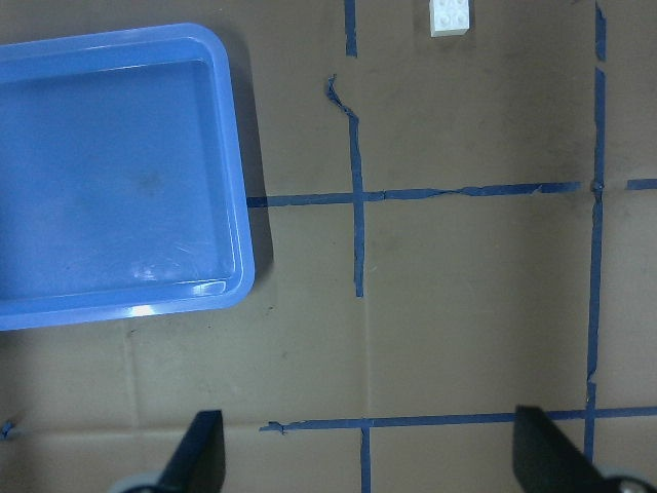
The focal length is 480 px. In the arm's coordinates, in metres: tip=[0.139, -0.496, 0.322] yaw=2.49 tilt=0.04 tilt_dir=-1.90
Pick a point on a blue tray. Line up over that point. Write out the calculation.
Blue tray: pixel (124, 220)
Where the gripper would land: (347, 280)
Offset right in the picture: about -0.224 m
Offset up in the picture: about 0.067 m
Picture right, in the arm's axes = (cos(yaw), sin(yaw)) = (cos(2.49), sin(2.49)) = (-0.795, 0.606)
Picture up, in the arm's axes = (-sin(yaw), cos(yaw)) = (-0.606, -0.795)
Move = offset right * picture right + offset up * picture up = -0.224 * (-0.795, 0.606) + 0.067 * (-0.606, -0.795) = (0.137, -0.189) m
New position = tip + move = (0.139, -0.496) + (0.137, -0.189) = (0.276, -0.685) m
Length of the move = sqrt(0.137^2 + (-0.189)^2) = 0.233 m
Lined up before moving (within 0.02 m)? 0.233 >= 0.02, so no
